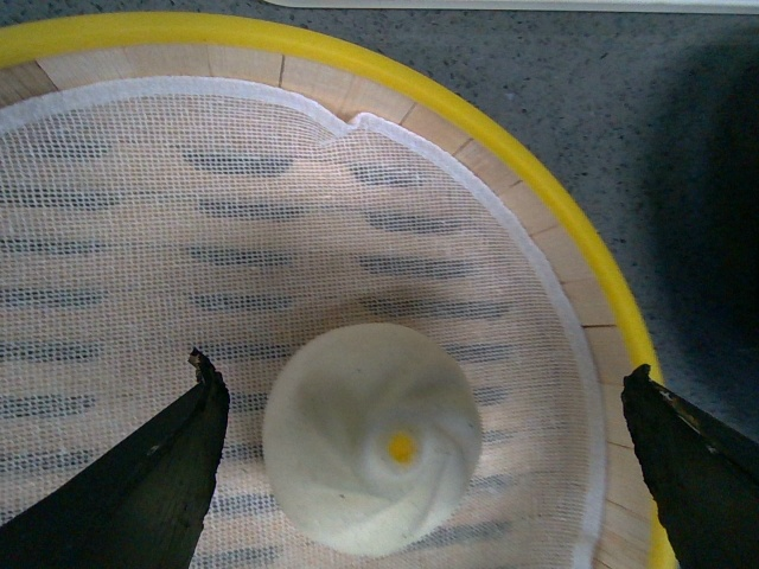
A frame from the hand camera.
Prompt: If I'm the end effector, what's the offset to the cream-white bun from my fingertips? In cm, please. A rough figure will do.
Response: Left: 1 centimetre, down: 1 centimetre, back: 1 centimetre.

